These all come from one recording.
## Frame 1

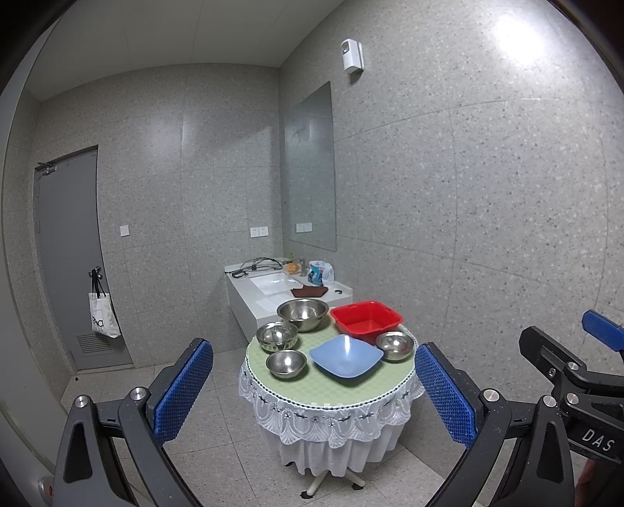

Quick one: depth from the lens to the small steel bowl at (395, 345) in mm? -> 725 mm
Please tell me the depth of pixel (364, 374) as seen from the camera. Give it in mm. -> 656 mm
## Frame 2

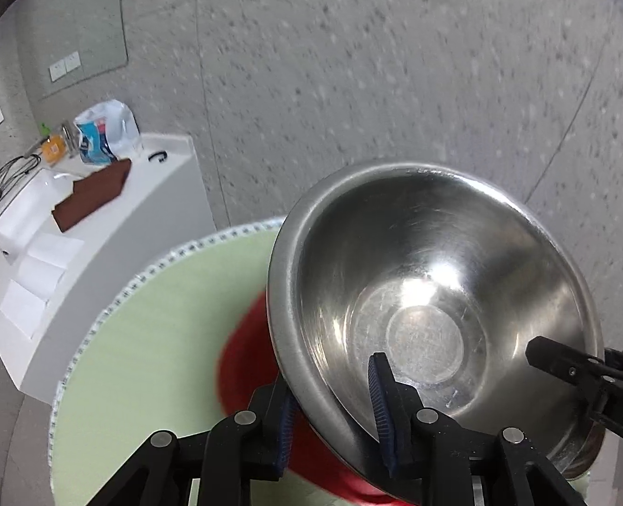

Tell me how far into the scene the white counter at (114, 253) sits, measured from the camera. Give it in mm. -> 404 mm
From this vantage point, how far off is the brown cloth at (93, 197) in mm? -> 453 mm
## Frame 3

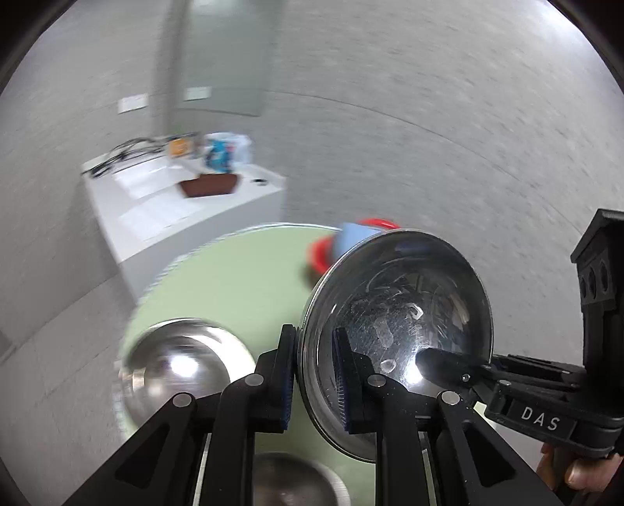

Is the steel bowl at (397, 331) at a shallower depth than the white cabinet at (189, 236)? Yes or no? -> yes
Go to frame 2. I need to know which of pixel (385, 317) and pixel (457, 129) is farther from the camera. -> pixel (457, 129)
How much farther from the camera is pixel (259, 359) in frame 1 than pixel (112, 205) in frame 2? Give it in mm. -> 308 mm
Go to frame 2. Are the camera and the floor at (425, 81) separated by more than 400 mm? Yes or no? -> no
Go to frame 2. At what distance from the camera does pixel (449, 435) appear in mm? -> 55 mm
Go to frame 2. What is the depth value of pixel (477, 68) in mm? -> 245 mm
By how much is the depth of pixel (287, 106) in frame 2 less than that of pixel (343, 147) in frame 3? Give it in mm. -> 242 mm
